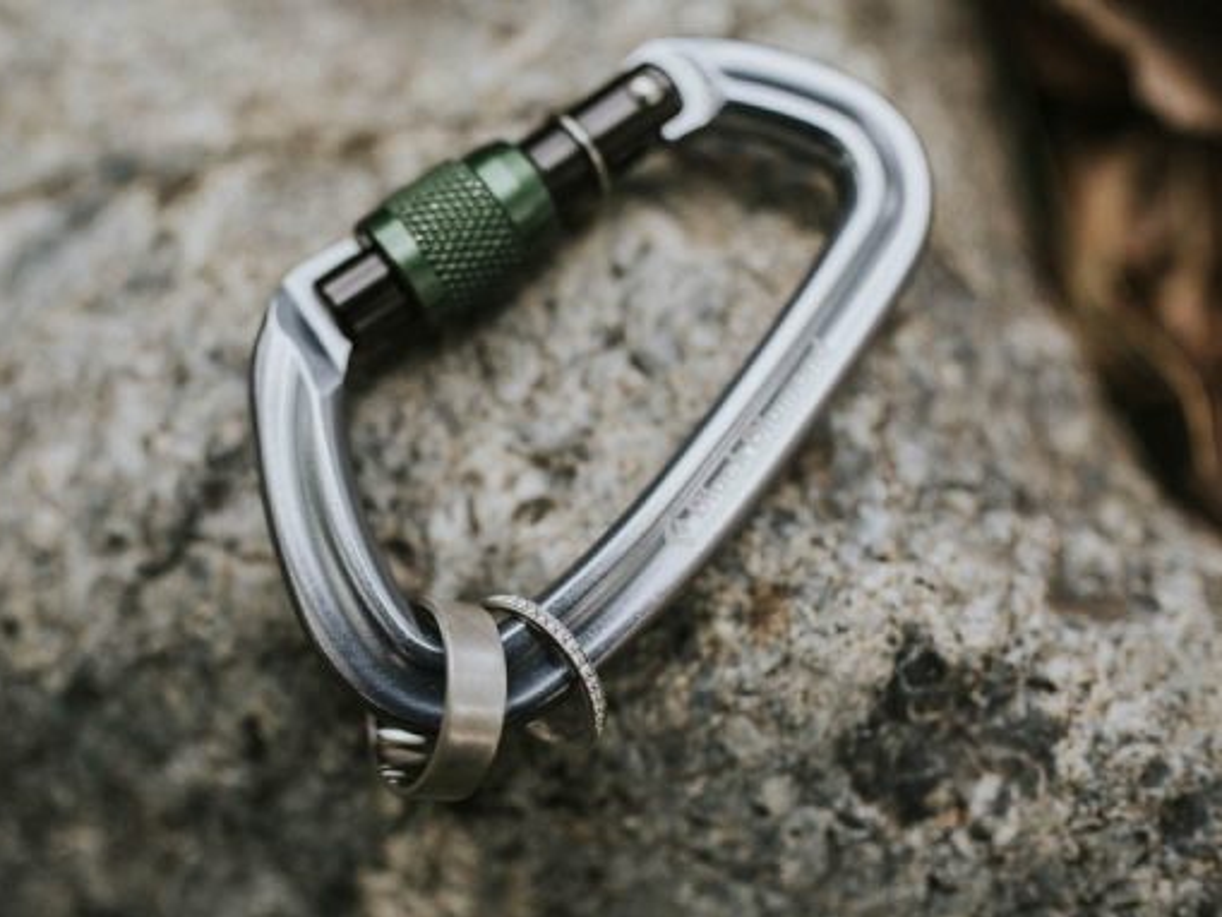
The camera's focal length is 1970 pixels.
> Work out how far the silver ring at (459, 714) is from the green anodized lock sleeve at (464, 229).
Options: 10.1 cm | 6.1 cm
6.1 cm
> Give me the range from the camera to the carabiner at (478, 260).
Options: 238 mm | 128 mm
238 mm
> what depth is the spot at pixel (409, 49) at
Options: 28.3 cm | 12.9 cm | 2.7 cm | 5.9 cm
28.3 cm
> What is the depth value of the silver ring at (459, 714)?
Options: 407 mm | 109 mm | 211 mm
211 mm
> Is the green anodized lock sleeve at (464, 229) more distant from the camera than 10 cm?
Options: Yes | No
Yes
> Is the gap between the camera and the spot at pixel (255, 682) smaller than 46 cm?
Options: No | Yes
Yes
